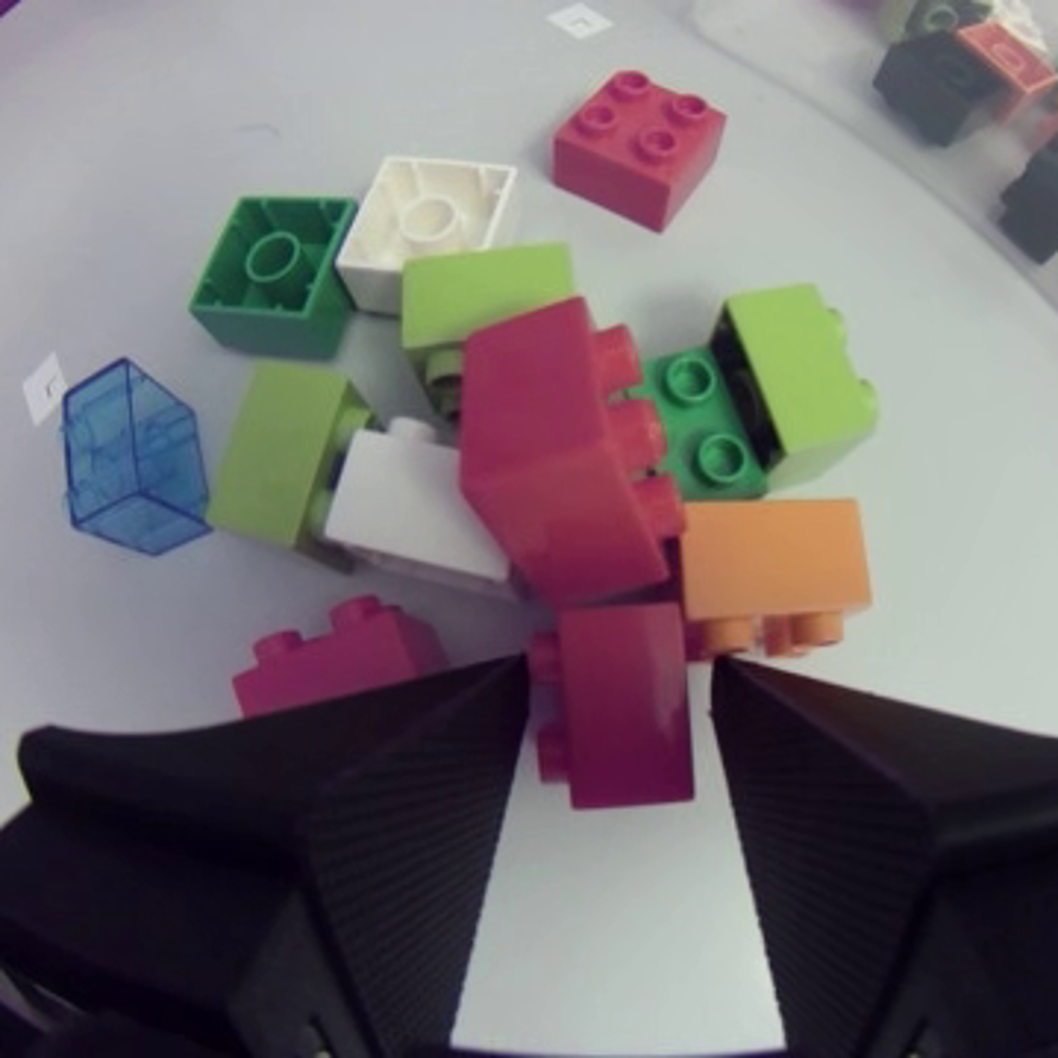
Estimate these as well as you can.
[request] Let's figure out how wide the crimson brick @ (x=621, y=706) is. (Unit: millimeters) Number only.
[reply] 18
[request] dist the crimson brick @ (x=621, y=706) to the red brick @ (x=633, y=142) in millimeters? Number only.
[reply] 122
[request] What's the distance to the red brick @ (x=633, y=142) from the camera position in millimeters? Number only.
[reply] 141
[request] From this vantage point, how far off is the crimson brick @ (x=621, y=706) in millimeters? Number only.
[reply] 94
